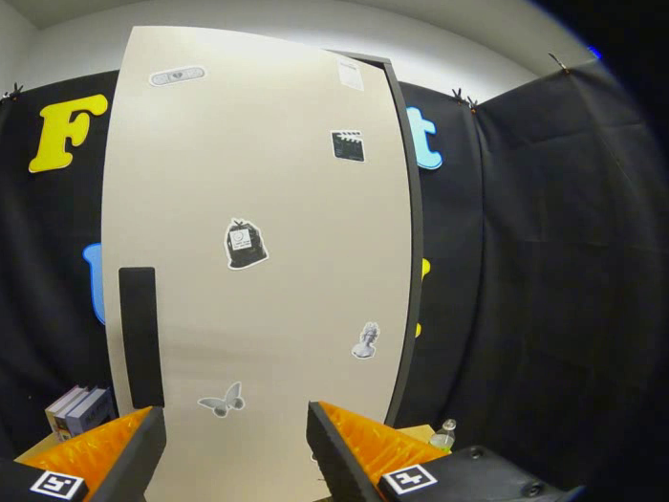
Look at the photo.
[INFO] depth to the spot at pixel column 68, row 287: 64 centimeters.
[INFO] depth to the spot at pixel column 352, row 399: 35 centimeters.
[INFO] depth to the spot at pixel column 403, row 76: 104 centimeters.
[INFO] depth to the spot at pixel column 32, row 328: 58 centimeters.
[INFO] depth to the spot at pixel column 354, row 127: 35 centimeters.
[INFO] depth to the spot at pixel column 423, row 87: 104 centimeters.
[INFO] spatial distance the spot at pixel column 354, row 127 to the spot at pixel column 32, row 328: 104 centimeters.
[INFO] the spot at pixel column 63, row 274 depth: 64 centimeters.
